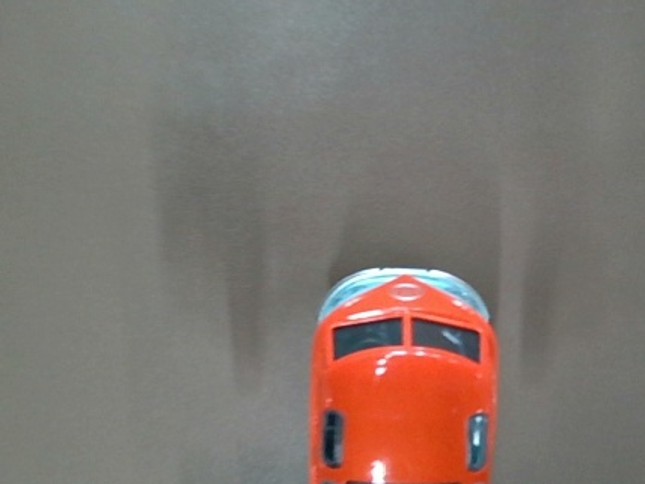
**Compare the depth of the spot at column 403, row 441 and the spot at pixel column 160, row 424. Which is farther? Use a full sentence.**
Given the spot at column 403, row 441 and the spot at pixel column 160, row 424, the farther one from the lens is the spot at pixel column 160, row 424.

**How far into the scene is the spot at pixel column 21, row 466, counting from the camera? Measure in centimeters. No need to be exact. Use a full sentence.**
The spot at pixel column 21, row 466 appears at a camera distance of 20 centimeters.

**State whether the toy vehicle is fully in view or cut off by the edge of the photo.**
Cut off by the edge.

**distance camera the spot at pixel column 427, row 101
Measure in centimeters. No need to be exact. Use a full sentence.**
The picture puts the spot at pixel column 427, row 101 at a depth of 17 centimeters.

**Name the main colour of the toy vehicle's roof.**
Red-orange.

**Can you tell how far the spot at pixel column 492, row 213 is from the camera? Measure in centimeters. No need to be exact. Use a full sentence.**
Looking through the camera, the spot at pixel column 492, row 213 is about 17 centimeters away.

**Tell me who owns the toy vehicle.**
Can't tell from the photo.

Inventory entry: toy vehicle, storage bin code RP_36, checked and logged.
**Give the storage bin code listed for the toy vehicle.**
RP_36

